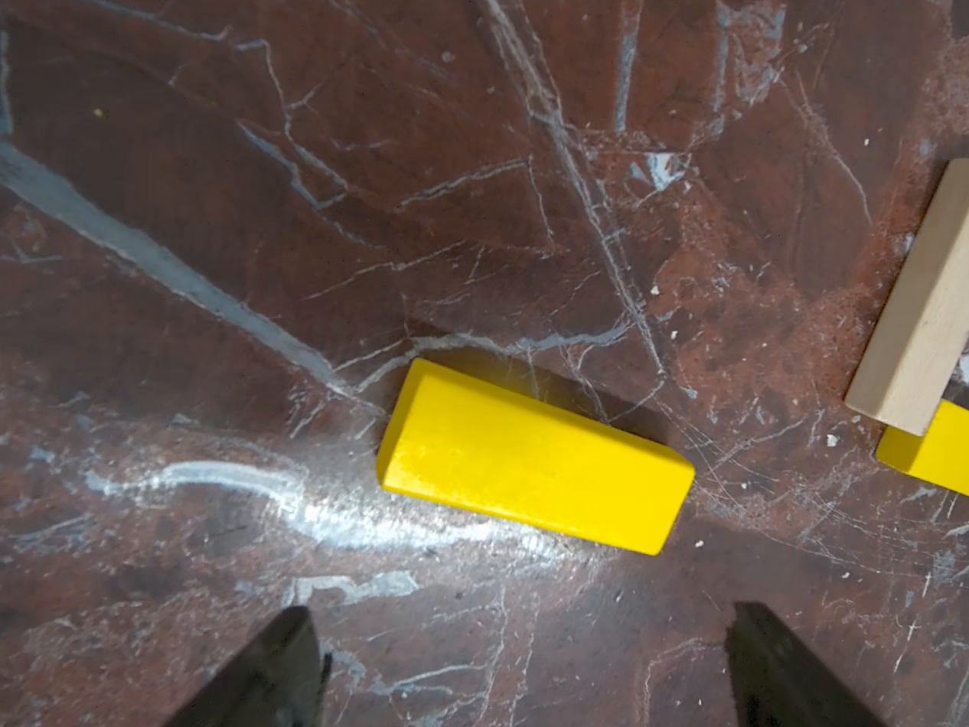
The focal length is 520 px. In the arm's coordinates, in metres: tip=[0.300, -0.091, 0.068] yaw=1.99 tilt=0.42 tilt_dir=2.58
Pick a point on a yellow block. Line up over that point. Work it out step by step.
Yellow block: pixel (483, 449)
Going straight down, the gripper lands at: (467, 507)
Gap right in the picture ≈ 0.004 m
Gap up in the picture ≈ 0.015 m
Picture right, in the arm's axes = (cos(yaw), sin(yaw)) = (cos(1.99), sin(1.99)) = (-0.407, 0.913)
Picture up, in the arm's axes = (-sin(yaw), cos(yaw)) = (-0.913, -0.407)
Move = gap right * picture right + gap up * picture up = 0.004 * (-0.407, 0.913) + 0.015 * (-0.913, -0.407) = (-0.015, -0.002) m
Goal = tip + move = (0.300, -0.091) + (-0.015, -0.002) = (0.285, -0.093) m
Distance to move = sqrt((-0.015)^2 + (-0.002)^2) = 0.015 m
Already lined up (within 0.02 m)? 0.015 < 0.02, so yes
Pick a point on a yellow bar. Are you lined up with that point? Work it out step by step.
Yellow bar: pixel (967, 455)
Going straight down, the gripper lands at: (467, 507)
Gap right in the picture ≈ 0.202 m
Gap up in the picture ≈ -0.019 m, after correcting for the viewing angle (in raw pixels, the point is above the landing spot)
Picture right, in the arm's axes = (cos(yaw), sin(yaw)) = (cos(1.99), sin(1.99)) = (-0.407, 0.913)
Picture up, in the arm's axes = (-sin(yaw), cos(yaw)) = (-0.913, -0.407)
Move = gap right * picture right + gap up * picture up = 0.202 * (-0.407, 0.913) + (-0.019) * (-0.913, -0.407) = (-0.065, 0.192) m
Goal = tip + move = (0.300, -0.091) + (-0.065, 0.192) = (0.235, 0.101) m
Distance to move = sqrt((-0.065)^2 + 0.192^2) = 0.203 m
Lined up (within 0.02 m)? 0.203 >= 0.02, so no
